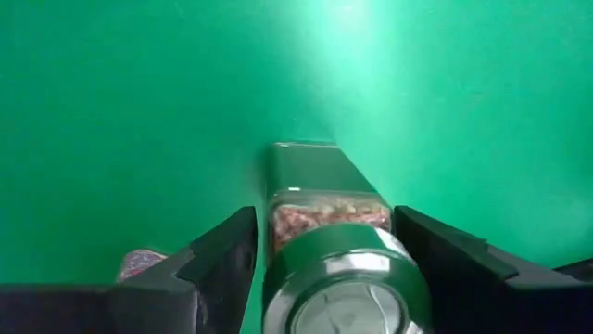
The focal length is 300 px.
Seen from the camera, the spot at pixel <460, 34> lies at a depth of 15.6 centimeters.
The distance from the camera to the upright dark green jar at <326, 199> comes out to 9.6 centimeters.
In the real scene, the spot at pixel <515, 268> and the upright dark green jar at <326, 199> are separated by 5.1 centimeters, point to point.
